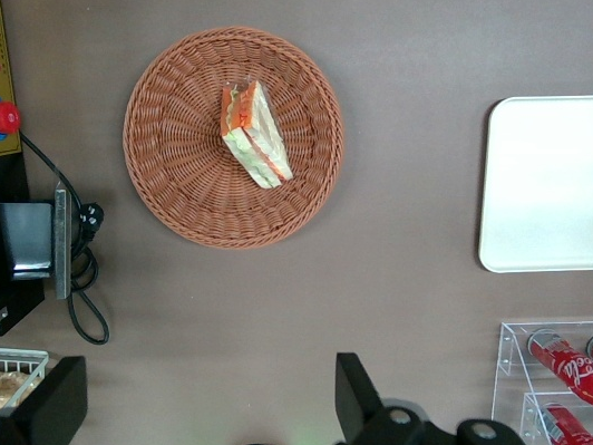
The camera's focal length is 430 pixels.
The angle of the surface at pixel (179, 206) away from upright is 41°.
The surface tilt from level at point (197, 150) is 1°.
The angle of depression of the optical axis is 74°.
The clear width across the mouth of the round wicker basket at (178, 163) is 27cm.
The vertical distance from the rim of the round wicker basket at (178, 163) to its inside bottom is 4cm.
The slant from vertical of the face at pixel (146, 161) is 33°.
